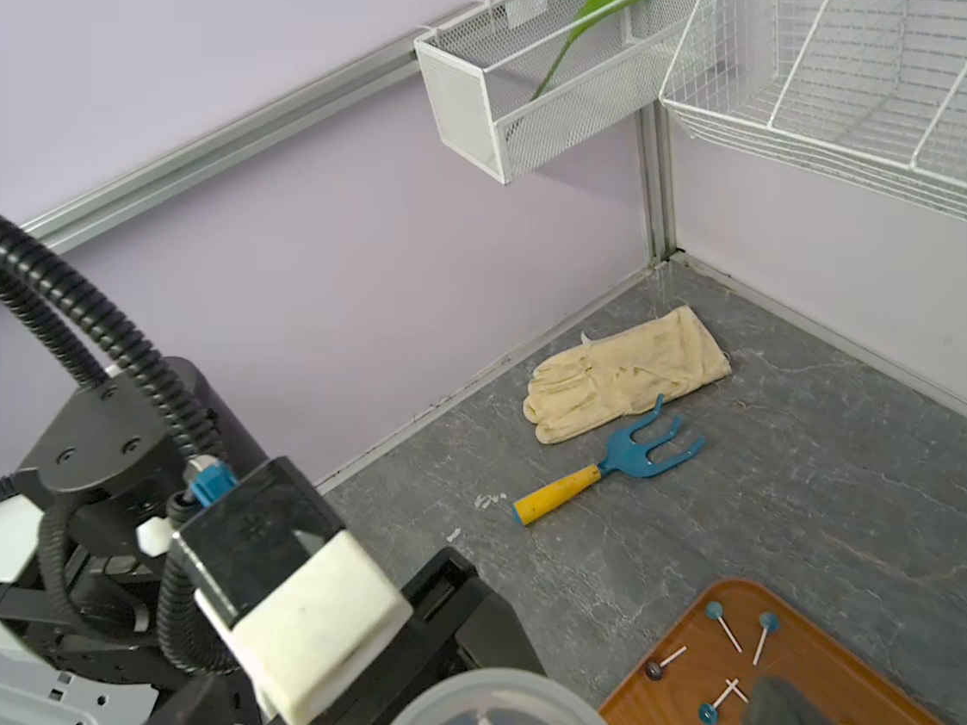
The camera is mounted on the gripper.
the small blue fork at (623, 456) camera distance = 25.4 inches.
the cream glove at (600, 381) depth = 28.6 inches.
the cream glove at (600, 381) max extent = 9.6 inches.
